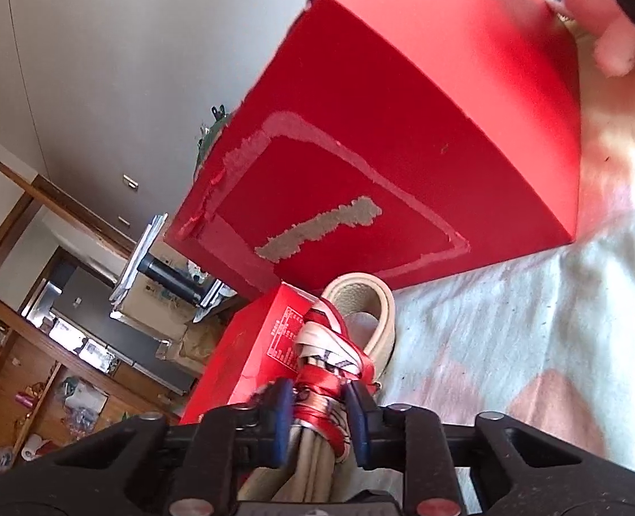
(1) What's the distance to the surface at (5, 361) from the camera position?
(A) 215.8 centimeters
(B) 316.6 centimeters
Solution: (A)
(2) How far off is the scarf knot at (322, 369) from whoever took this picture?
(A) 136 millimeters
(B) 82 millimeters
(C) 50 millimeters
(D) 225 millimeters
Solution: (A)
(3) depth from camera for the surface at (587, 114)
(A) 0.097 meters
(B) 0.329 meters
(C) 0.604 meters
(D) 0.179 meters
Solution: (D)
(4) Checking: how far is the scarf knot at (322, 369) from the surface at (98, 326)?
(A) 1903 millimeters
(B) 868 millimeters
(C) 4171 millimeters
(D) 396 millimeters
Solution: (C)
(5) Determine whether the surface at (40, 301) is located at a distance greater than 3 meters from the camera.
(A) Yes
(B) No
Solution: (A)
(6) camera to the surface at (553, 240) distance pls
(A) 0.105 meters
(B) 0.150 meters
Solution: (B)
